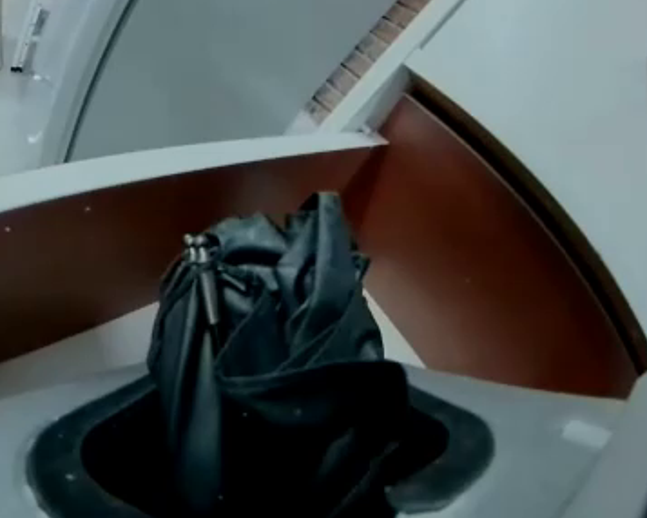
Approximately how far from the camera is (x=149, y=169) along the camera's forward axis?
65mm

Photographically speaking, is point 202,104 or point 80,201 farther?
point 202,104

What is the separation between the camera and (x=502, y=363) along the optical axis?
0.597 feet

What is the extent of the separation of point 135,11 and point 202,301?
0.422 metres

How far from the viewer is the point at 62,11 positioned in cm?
23.6

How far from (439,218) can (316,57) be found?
0.553m

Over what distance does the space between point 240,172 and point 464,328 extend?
184 mm

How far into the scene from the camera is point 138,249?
8.6 centimetres

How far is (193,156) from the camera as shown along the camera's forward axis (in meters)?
0.077

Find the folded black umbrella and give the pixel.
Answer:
(270,350)

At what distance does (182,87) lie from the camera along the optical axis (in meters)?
0.375

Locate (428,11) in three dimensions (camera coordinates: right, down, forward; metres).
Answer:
(0.066, -0.133, 0.116)

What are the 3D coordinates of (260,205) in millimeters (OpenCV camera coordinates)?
(-29, -25, 121)

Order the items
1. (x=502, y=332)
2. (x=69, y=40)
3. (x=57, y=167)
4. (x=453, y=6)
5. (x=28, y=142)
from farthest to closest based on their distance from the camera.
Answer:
(x=28, y=142) > (x=69, y=40) > (x=502, y=332) > (x=453, y=6) > (x=57, y=167)

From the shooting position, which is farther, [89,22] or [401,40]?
[89,22]

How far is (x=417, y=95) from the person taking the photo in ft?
0.504

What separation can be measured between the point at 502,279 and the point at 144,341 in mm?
211

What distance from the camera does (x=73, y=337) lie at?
102 millimetres
